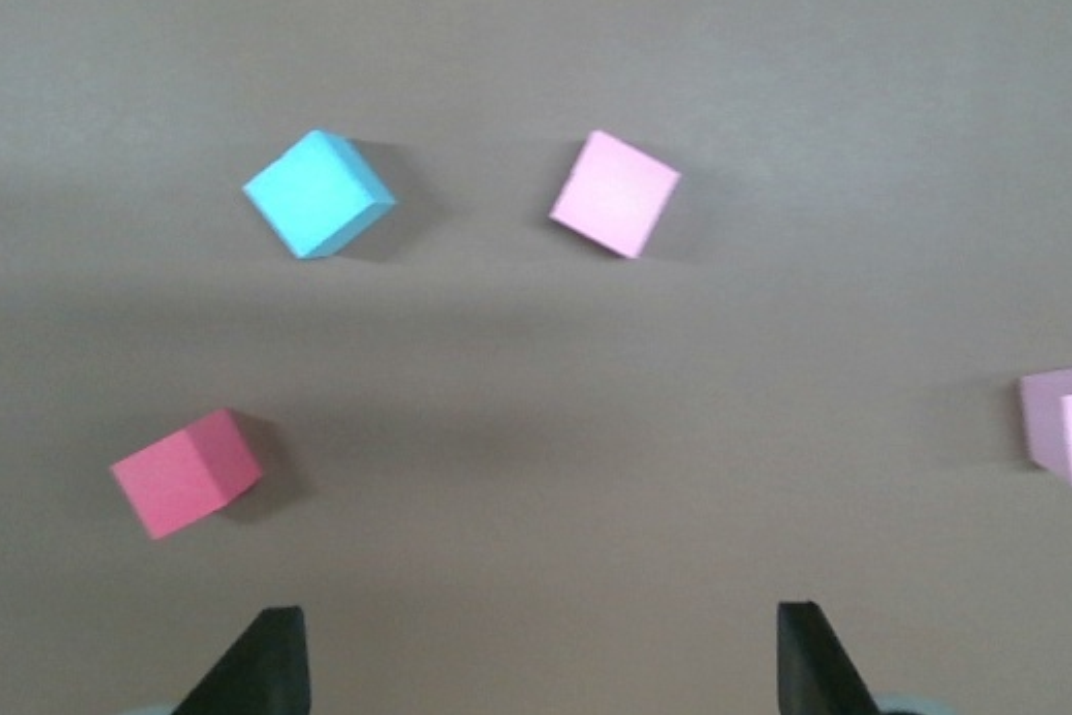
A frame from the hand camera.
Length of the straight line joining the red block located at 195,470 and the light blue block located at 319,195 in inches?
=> 8.0 inches.
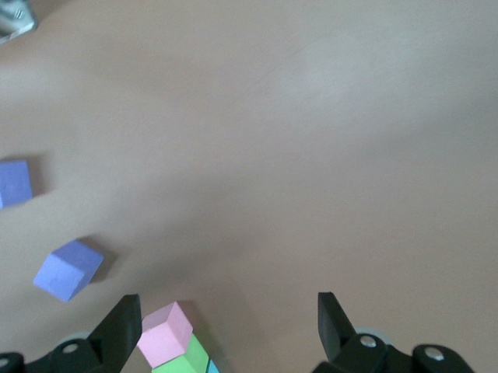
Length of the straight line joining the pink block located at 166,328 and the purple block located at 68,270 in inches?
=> 6.6 inches.
